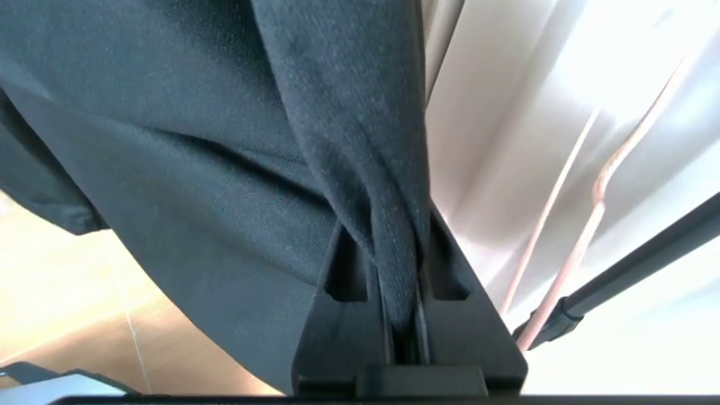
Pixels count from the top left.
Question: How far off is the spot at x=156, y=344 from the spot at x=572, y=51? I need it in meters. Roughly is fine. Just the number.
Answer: 1.26

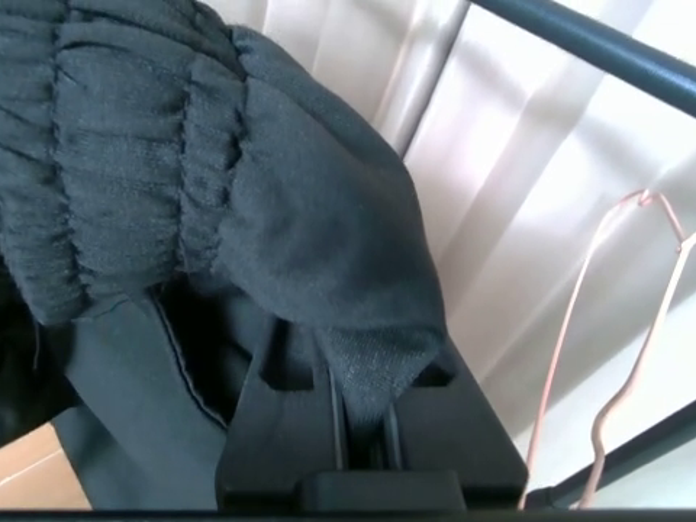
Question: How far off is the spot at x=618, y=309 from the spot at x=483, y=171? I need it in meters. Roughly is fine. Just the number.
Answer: 0.25

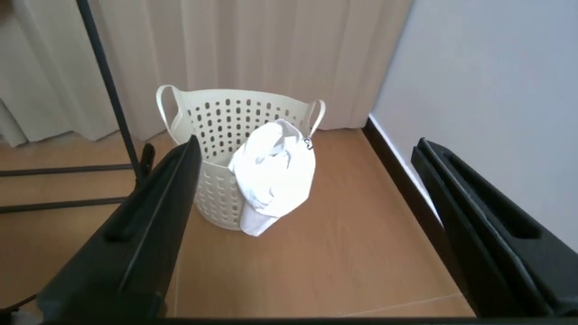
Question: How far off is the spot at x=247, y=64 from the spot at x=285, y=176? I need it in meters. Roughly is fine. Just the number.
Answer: 0.58

